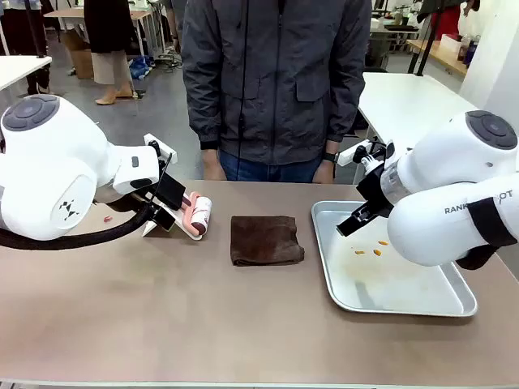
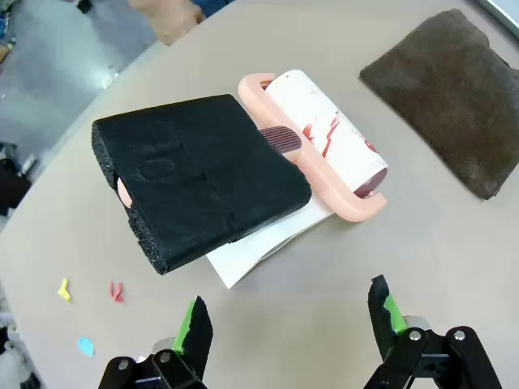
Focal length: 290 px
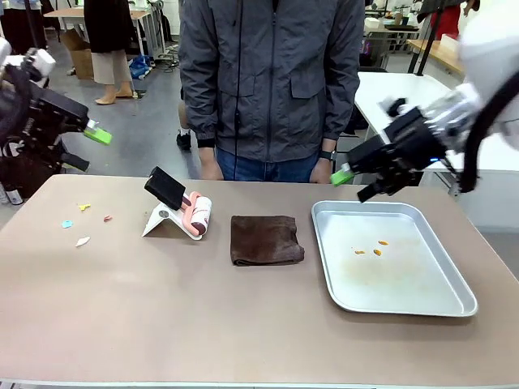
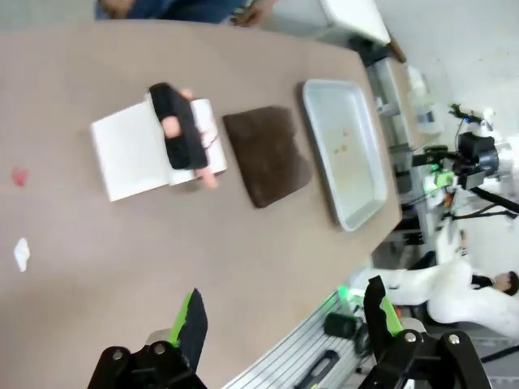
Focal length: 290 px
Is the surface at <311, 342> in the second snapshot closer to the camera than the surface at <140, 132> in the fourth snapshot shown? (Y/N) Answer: Y
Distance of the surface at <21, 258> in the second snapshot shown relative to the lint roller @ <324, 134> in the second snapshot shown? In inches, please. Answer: About 15.6 inches
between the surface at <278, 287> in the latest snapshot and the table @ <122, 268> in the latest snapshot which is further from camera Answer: The surface at <278, 287> in the latest snapshot
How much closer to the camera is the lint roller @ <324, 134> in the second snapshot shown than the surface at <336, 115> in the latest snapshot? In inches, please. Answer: 21.1 inches
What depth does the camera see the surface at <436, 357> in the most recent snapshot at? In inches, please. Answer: About 3.2 inches
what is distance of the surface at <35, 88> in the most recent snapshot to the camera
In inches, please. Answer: About 10.6 inches
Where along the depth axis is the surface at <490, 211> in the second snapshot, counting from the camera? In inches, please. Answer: About 8.3 inches
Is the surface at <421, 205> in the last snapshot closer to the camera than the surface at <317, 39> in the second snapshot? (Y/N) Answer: N
